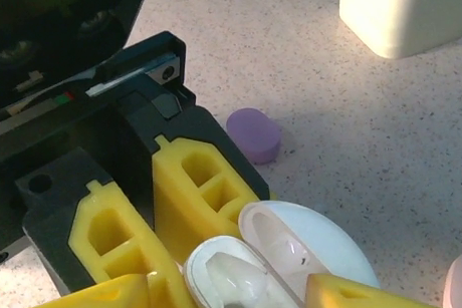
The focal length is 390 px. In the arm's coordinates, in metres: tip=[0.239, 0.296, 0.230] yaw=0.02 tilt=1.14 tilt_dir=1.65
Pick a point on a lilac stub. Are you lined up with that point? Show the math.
Lilac stub: at (252, 135)
Spot straight below the gripper: (231, 304)
Gap right in the image ≈ 0.001 m
Gap up in the image ≈ 0.211 m
Image right, in the arm's axes = (cos(yaw), sin(yaw)) = (cos(0.02), sin(0.02)) = (1.000, 0.020)
Image up, in the arm's axes = (-sin(yaw), cos(yaw)) = (-0.020, 1.000)
Move = gap right × image right + gap up × image up = 0.001 × (1.000, 0.020) + 0.211 × (-0.020, 1.000) = (-0.003, 0.211) m
New position = tip + move = (0.239, 0.296) + (-0.003, 0.211) = (0.236, 0.507) m
Length of the move = √((-0.003)² + 0.211²) = 0.211 m
Lined up (within 0.02 m)? 0.211 ≥ 0.02, so no
